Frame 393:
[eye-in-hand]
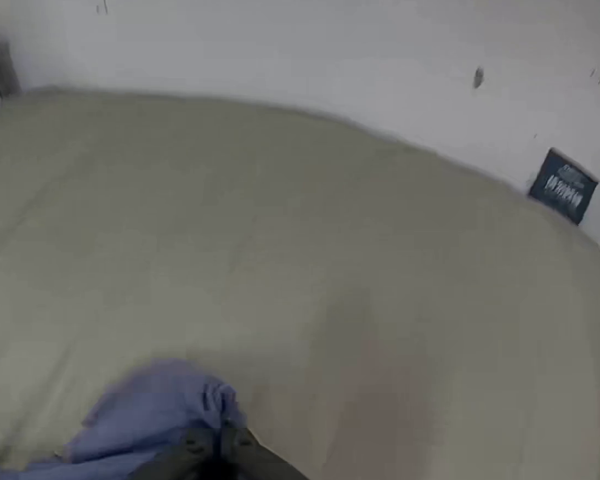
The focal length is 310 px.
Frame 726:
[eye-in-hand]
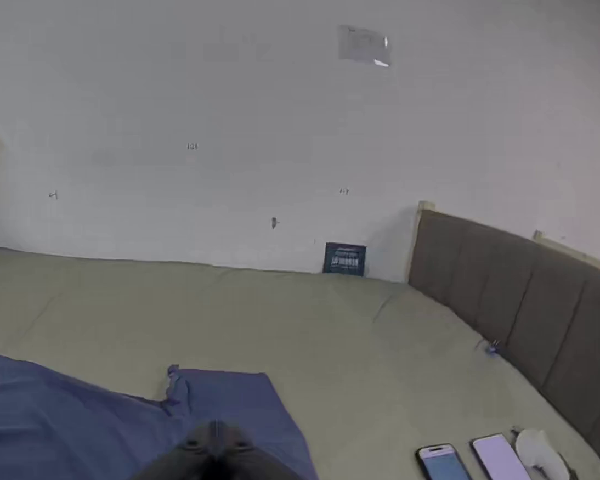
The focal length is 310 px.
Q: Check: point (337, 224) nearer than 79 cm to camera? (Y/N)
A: N.
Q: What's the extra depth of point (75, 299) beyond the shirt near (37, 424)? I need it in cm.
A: 40.2
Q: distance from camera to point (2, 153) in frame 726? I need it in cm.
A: 96.5
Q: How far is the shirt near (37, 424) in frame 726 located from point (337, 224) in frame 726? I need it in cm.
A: 118.1
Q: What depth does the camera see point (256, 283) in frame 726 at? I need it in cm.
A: 102.5
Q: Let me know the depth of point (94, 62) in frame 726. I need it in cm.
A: 98.7
